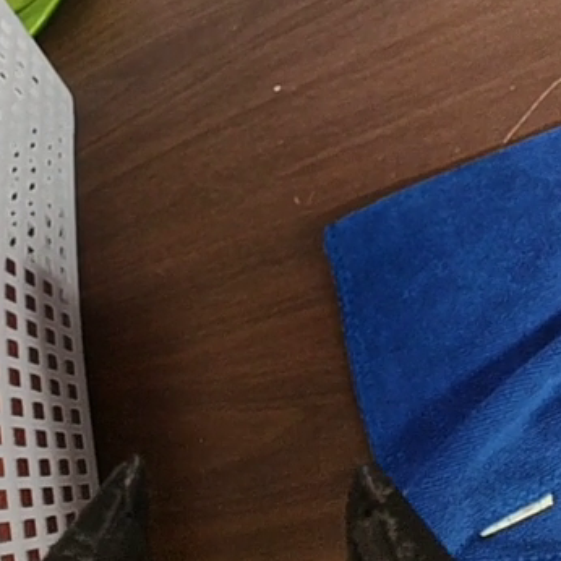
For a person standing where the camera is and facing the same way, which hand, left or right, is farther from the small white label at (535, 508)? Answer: left
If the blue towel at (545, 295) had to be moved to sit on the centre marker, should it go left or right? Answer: left
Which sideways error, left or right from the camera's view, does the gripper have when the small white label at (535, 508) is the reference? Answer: left
